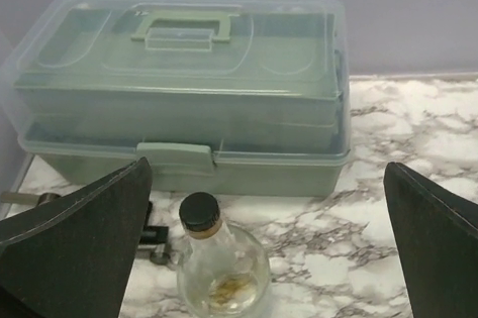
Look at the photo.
Prompt: Hey, are your fingertips off to the left of the translucent grey-green toolbox at (224, 90)? Format: JSON
Response: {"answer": false}

Prompt: Judging by the camera view, is the black cap at (199, 212) farther away than 8 cm from the gripper's fingertips, straight-line? Format: JSON
Response: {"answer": true}

Prompt: To reach the translucent grey-green toolbox at (224, 90), which vertical direction in the picture must the black cap at (199, 212) travel? Format: JSON
Response: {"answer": "up"}

Prompt: to bring the translucent grey-green toolbox at (224, 90) to the black cap at (199, 212), closer to camera or farther from camera? Format: JSON
Response: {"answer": "closer"}

